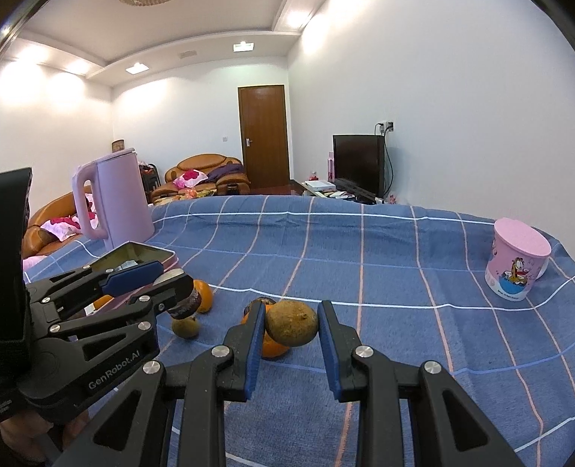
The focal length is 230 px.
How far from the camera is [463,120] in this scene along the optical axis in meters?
0.798

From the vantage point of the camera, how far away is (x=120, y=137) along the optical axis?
10.993 ft

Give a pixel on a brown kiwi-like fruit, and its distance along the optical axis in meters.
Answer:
(292, 323), 0.104 meters

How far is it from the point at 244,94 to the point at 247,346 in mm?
4569

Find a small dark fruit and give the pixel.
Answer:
[262,300]

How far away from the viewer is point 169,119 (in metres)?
3.525

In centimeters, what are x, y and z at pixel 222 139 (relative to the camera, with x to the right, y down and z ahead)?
(-119.2, -174.3, 390.9)

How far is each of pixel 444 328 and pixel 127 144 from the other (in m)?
4.973

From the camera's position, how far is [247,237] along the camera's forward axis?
0.399 metres

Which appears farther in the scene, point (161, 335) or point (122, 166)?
point (122, 166)

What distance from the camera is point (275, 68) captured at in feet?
11.907

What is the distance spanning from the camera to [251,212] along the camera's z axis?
422 mm

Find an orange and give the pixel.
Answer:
(274, 349)

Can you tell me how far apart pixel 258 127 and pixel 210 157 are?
3.484ft

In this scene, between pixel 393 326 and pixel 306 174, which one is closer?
pixel 393 326

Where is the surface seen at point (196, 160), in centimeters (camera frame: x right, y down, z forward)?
(-155.8, -126.8, 363.2)

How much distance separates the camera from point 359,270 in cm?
29.9

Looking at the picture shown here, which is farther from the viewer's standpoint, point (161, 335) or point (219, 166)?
point (219, 166)

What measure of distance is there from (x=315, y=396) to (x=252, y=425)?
53mm

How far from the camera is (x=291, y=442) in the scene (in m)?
0.106
